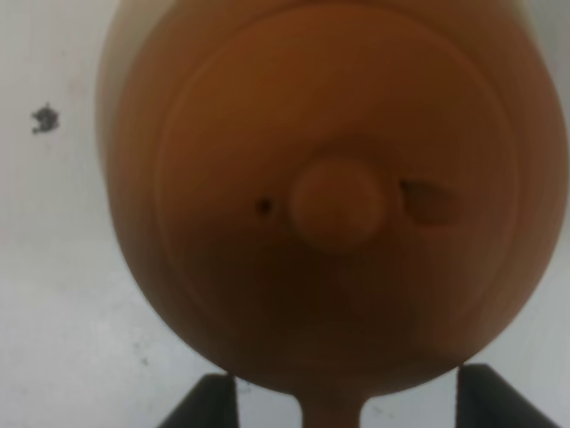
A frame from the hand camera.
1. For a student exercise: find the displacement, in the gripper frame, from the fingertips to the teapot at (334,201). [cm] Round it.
Left by 0 centimeters / up by 5 centimeters / back by 1 centimeter
